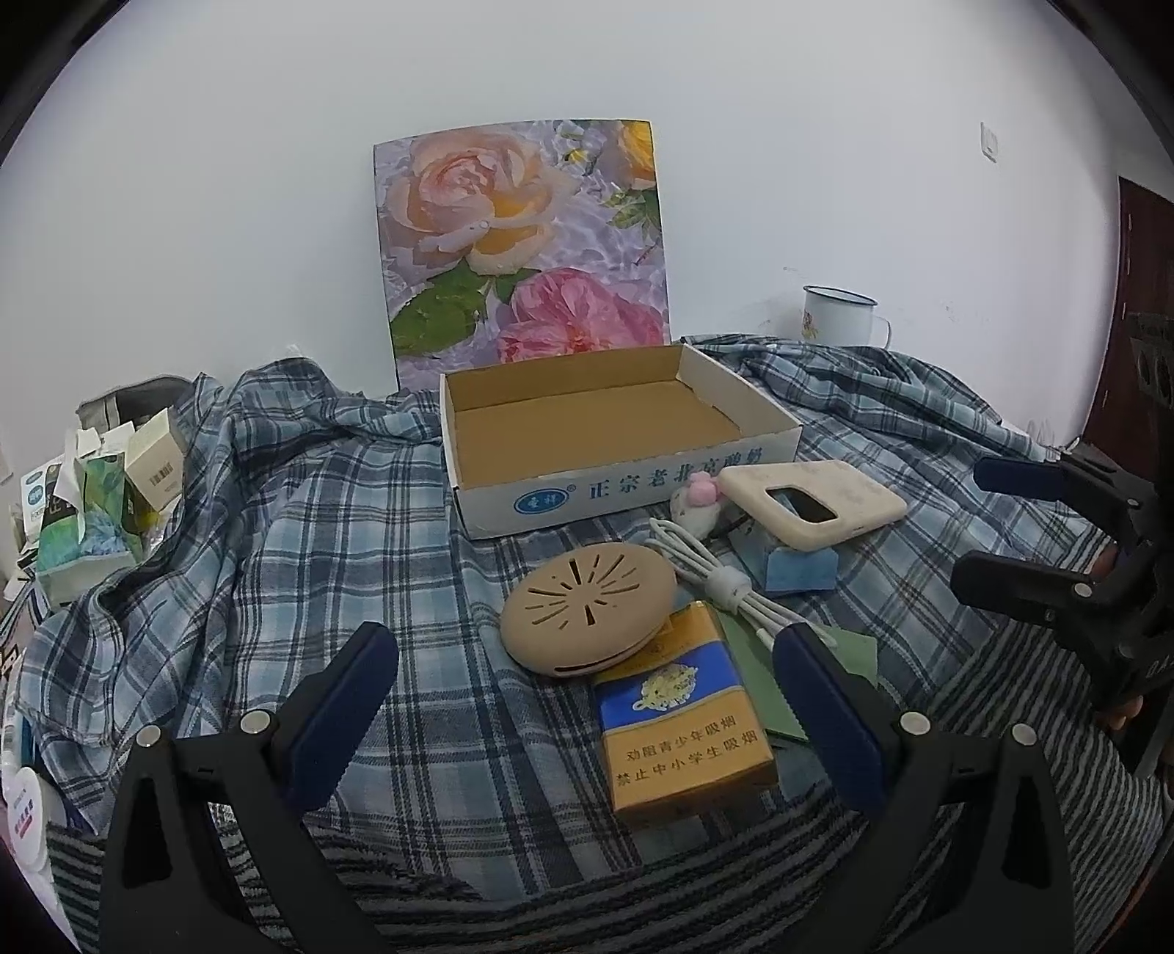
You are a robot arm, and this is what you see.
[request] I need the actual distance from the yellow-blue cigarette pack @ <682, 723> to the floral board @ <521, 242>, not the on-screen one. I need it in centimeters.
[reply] 43.1 cm.
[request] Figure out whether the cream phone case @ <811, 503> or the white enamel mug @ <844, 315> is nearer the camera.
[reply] The cream phone case.
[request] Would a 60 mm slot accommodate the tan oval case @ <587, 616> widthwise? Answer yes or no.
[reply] No.
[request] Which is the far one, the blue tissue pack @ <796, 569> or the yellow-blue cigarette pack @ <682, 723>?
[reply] The blue tissue pack.
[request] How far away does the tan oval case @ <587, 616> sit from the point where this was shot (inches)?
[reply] 7.1 in.
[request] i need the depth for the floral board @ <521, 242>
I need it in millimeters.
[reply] 397 mm.
